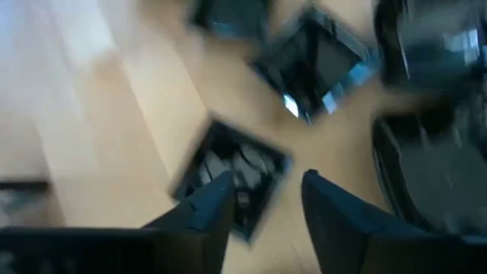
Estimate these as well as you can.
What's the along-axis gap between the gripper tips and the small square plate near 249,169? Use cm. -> 4.7
